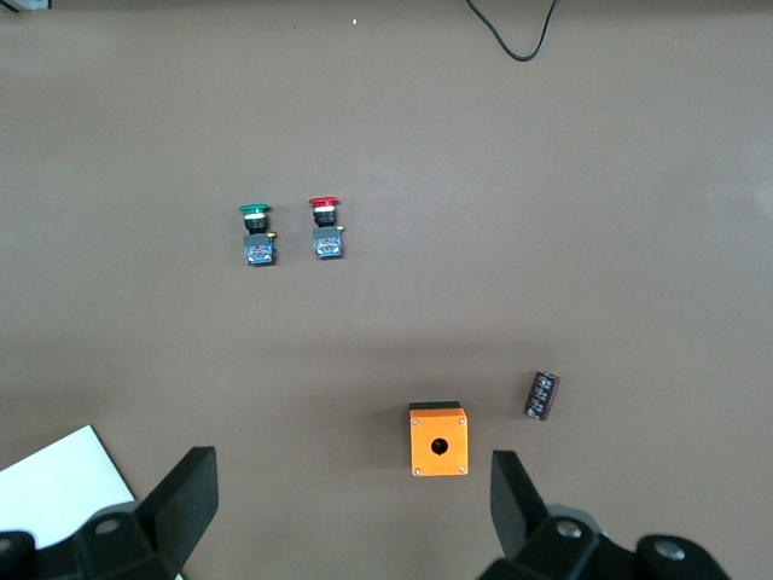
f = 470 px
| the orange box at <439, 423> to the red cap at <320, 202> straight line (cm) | 32.2 |
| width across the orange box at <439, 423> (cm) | 7.1 |
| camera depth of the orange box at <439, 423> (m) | 0.594 |
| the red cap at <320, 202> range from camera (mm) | 608 |
